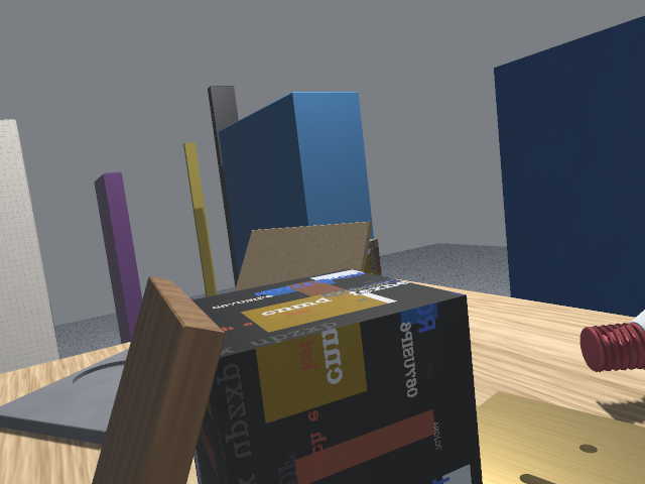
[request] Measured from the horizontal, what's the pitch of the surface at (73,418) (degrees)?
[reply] 0
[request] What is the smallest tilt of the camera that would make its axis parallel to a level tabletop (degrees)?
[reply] 6
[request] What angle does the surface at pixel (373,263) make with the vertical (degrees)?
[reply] 0
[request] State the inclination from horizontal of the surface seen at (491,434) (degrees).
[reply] 0
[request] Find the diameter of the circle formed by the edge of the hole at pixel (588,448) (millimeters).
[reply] 7
